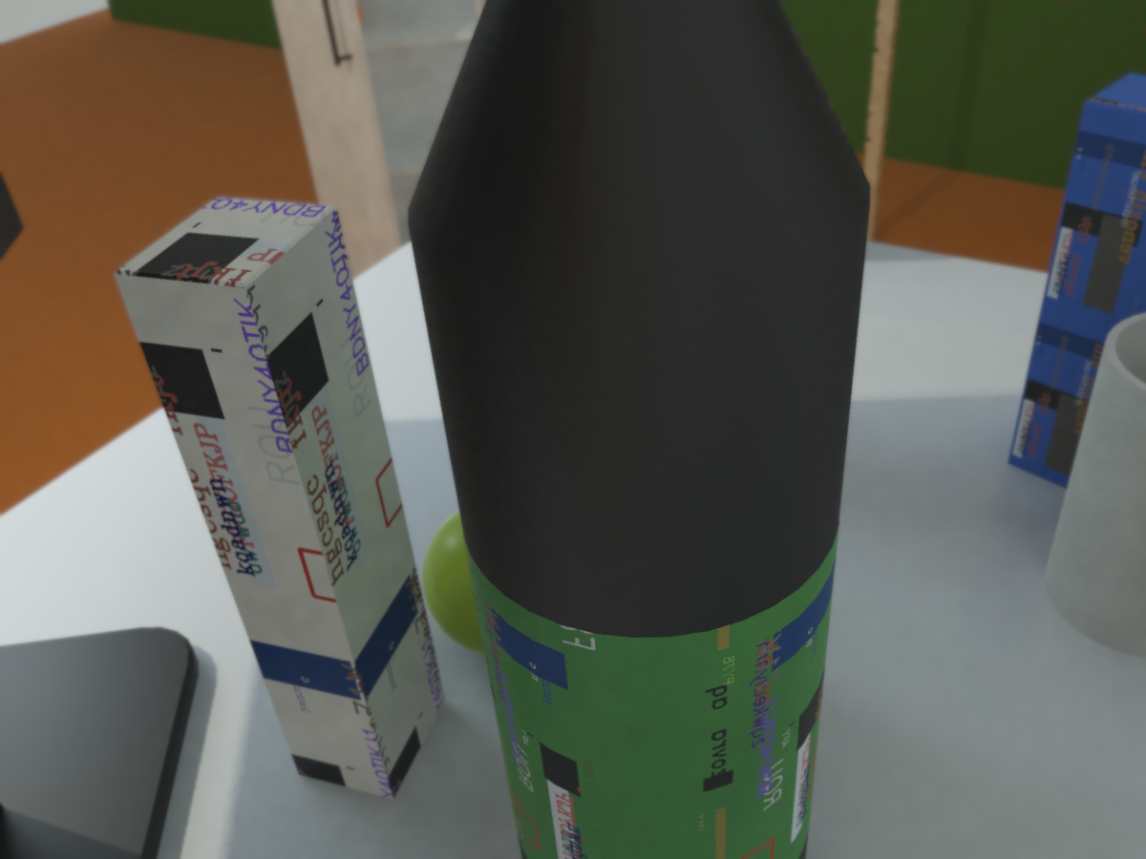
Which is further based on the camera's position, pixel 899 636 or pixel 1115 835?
pixel 899 636

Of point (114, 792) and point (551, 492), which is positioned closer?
point (551, 492)

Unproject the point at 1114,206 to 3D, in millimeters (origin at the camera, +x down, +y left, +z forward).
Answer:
(-84, -204, 399)

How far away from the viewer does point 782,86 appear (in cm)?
17.3

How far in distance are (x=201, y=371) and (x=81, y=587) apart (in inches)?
9.75

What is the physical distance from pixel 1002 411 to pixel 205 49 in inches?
175.17

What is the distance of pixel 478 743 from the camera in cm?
38.6

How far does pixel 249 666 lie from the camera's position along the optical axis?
424mm

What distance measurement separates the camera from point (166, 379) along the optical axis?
0.278m

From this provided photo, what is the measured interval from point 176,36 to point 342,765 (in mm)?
4799

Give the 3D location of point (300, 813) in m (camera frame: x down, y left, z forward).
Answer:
(0.133, 0.095, 0.368)

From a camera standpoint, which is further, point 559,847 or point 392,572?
point 392,572

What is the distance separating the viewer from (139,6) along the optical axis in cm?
465.0

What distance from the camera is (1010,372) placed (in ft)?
1.801

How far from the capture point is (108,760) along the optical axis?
38.0 centimetres

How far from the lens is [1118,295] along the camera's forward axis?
0.414 m

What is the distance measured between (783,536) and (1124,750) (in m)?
0.231
